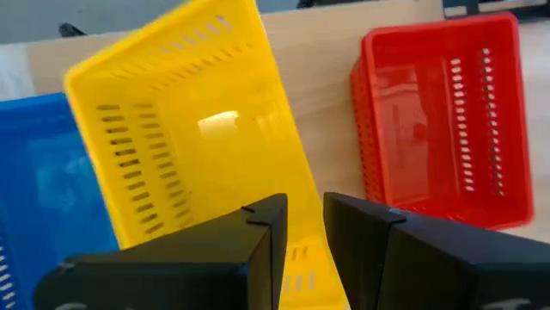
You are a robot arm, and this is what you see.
**Question:** is point (357, 244) closer than 0.15 m to the camera
Answer yes or no.
**Answer:** yes

**Question:** Who's closer to the camera, point (299, 67) or point (394, 279)?
**Answer:** It looks like point (394, 279) is nearer.

**Question:** How far does the camera sit from point (505, 213) (metres)? Roughly is fine.
**Answer:** The camera is 0.23 m from point (505, 213).

**Question:** How far away from the viewer does point (176, 125) sit (metres)? Roughly is fine.
**Answer:** The camera is 0.21 m from point (176, 125).

**Question:** So how far away from us is point (427, 31) in this picture (metres)? Roughly is fine.
**Answer:** 0.20 m, roughly.

**Question:** Guess how far point (473, 195) is from the lens. Report lengths in metres. Roughly is fine.
**Answer:** Looks like 0.25 m.

